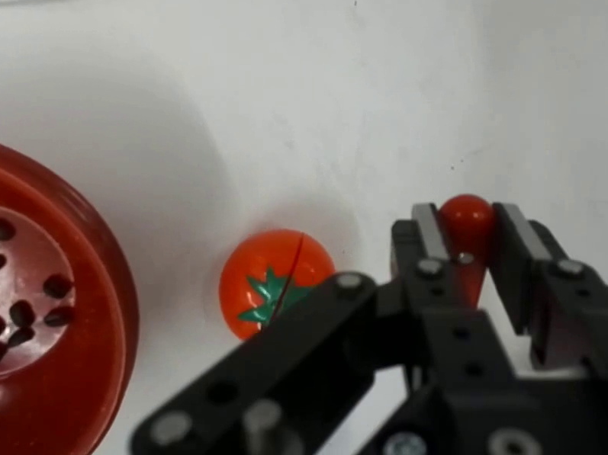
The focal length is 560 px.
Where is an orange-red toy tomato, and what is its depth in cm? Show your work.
Location: (278, 263)
Opposite edges: (221, 309), (312, 238)
Span in the image = √((312 − 221)² + (309 − 238)²) = 115 px
Physical span ≈ 5.5 cm
Distance = focal length × physical span ÷ span in the image = 560 × 5.5 ÷ 115 = 26.8 cm
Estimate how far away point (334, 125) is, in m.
0.294
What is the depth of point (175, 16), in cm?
27.3
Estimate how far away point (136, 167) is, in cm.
28.5
